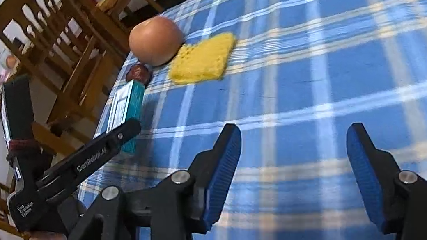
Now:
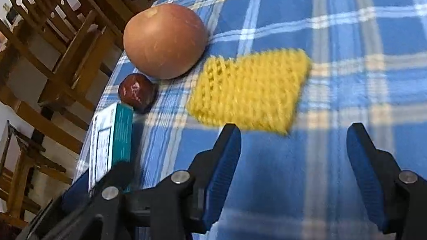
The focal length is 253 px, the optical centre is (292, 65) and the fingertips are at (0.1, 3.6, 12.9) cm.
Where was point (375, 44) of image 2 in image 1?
[274, 24]
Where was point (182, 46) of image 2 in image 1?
[166, 43]
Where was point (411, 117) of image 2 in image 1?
[289, 58]
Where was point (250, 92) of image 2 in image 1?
[202, 59]
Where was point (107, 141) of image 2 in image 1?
[123, 106]
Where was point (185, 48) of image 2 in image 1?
[168, 44]
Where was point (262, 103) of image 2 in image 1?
[207, 63]
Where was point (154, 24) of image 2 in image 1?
[148, 29]
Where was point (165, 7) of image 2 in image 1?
[155, 19]
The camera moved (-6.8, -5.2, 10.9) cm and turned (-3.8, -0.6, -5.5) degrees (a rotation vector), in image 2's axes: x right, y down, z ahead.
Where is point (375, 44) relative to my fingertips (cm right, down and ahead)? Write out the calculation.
Match in image 1: (274, 24)
Lens distortion: small
Without the rotation = (274, 24) rotated by (3.8, 0.6, 5.5) degrees = (281, 5)
Shift in x = 281 - 375 = -94 px
Pixels from centre = 281 - 292 = -11 px
Depth = (focal length * move right - pixels from centre * move ahead) / shift = (253 * (-6.8) - (-11) * 10.9) / (-94) = (-1720.4 - (-119.9)) / (-94) = -1600.5 / (-94) = 17.0 cm
Right of the camera: about 5.8 cm
Down from the camera: about -1.4 cm
Offset = (right, down, depth) - fingertips = (5.8, -1.4, 17.0) - (0.1, 3.6, 12.9) = (5.7, -5.0, 4.1) cm
Between the fingers? no
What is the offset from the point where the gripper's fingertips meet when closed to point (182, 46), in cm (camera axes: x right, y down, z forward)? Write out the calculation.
Match in image 1: (166, 43)
Lens distortion: too large to triangulate
Depth: about 19.3 cm
Right of the camera: about -9.0 cm
Down from the camera: about -1.5 cm
Offset = (right, down, depth) - fingertips = (-9.0, -1.5, 19.3) - (0.1, 3.6, 12.9) = (-9.1, -5.1, 6.4) cm
Between the fingers? no
